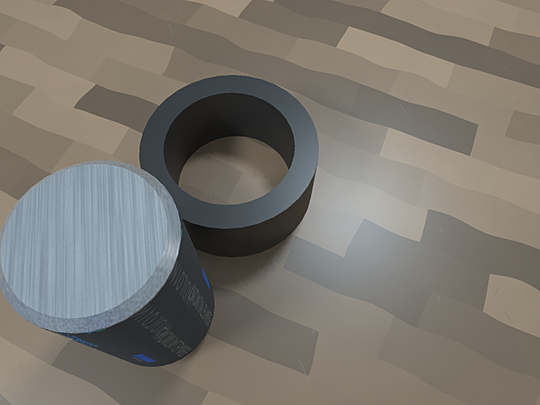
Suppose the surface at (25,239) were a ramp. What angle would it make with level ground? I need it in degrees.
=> 0
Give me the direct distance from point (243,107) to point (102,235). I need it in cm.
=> 15.6
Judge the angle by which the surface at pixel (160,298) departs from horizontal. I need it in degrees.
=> 90
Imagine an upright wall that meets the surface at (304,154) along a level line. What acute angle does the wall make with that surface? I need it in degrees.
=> 90
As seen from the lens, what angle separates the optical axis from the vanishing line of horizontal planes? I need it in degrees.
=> 65
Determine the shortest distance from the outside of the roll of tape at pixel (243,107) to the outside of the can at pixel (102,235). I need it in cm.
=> 0.9
